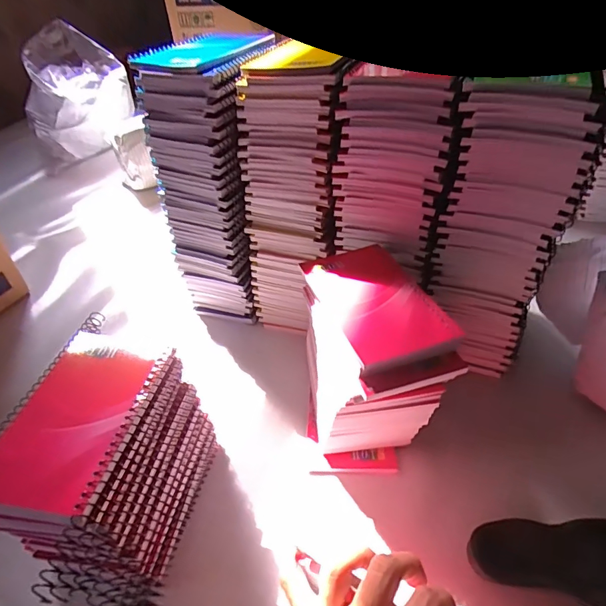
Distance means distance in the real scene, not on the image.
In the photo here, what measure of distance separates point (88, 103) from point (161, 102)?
59.3 cm

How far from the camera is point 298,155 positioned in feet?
1.302

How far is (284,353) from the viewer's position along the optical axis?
1.750 feet

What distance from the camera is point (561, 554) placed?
1.056 feet

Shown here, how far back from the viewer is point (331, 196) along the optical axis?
401mm

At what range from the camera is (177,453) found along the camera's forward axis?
1.111 ft

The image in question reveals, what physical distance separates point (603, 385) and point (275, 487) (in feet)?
1.030

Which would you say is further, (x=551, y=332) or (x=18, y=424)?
(x=551, y=332)

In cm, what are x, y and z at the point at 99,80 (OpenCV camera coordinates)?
(-41.0, -44.9, 88.0)

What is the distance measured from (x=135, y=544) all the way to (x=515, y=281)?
1.180 ft

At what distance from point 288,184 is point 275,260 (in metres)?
0.092

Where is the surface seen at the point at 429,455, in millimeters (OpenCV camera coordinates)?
(115, 140, 399)

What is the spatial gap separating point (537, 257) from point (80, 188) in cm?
82.9

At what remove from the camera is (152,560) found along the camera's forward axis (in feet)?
0.993

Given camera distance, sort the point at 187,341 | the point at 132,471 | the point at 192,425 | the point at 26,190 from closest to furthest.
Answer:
the point at 132,471
the point at 192,425
the point at 187,341
the point at 26,190

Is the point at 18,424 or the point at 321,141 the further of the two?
the point at 321,141

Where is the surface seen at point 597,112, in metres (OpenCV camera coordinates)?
(0.192, -0.124, 0.285)

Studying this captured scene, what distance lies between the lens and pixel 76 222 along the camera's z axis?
743 mm

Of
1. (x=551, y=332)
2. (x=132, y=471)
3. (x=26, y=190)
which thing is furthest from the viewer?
(x=26, y=190)

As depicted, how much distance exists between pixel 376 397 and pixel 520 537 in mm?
159

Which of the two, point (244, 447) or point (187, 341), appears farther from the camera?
point (187, 341)

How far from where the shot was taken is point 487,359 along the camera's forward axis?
0.452 metres

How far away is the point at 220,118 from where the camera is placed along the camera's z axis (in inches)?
15.60
